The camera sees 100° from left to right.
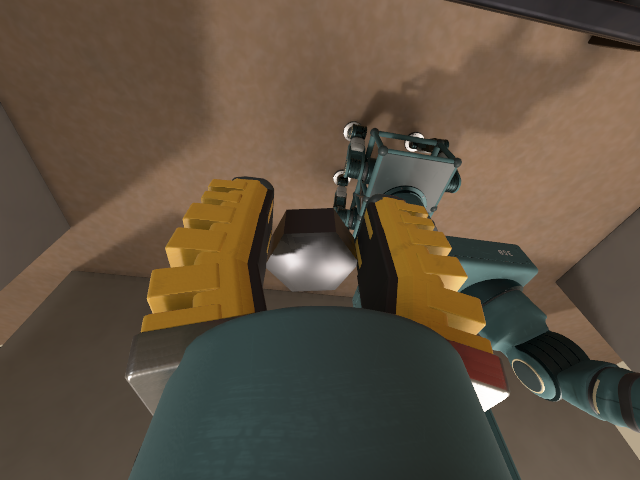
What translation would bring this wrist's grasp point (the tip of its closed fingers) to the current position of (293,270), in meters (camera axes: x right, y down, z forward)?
(-0.010, 0.018, 0.000)

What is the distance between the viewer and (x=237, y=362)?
0.135ft

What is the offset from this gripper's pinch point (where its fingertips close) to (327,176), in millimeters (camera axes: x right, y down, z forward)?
(43, -349, 1376)

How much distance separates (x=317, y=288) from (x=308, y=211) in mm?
36

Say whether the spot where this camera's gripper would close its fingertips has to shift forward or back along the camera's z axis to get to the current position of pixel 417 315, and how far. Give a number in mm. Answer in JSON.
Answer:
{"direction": "back", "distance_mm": 48}

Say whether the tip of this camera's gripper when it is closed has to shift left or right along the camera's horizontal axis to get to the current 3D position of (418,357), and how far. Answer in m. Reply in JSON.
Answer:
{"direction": "right", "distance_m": 0.017}

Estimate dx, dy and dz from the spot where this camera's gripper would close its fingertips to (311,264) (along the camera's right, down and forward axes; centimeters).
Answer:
(-0.2, 1.5, -0.2)

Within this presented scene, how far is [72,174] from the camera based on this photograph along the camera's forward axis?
1473 mm

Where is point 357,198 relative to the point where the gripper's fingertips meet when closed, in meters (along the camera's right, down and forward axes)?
(0.164, -0.176, 1.050)

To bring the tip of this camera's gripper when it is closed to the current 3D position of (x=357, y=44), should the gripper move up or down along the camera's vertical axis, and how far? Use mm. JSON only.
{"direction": "up", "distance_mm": 799}

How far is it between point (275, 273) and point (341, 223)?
0.039m

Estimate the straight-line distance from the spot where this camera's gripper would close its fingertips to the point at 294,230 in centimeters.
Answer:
1.0

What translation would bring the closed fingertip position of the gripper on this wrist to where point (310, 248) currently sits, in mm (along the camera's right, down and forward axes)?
(-3, 8, -5)

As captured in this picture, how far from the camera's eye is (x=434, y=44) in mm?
1107

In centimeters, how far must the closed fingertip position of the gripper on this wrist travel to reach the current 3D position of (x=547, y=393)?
69.9

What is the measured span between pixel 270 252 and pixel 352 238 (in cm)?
4.1

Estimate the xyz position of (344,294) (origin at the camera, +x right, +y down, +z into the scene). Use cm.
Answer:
(19.9, 44.3, 218.7)

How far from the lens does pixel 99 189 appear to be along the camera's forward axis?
5.036 ft

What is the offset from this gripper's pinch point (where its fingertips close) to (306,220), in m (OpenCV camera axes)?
(-0.005, -0.004, 0.001)

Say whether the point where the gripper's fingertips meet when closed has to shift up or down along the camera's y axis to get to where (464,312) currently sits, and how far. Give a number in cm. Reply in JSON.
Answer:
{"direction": "down", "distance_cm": 2.4}
